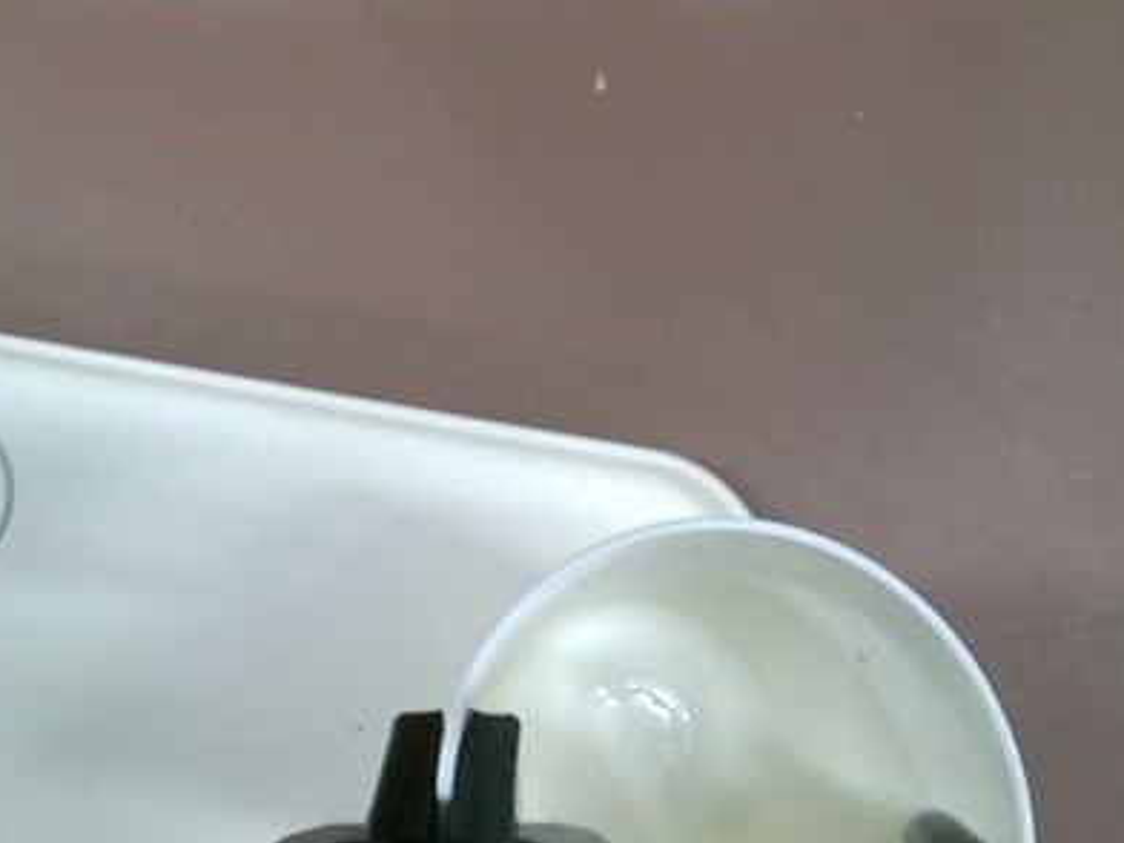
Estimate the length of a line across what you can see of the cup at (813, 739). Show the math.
Actual size ≈ 7.6 cm
Opposite edges: (485, 646), (1031, 802)
Size in the image = √((1031 - 485)² + (802 - 646)²) = 568 px
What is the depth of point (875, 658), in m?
0.163
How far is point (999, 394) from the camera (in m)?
0.264
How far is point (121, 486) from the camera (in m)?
0.271
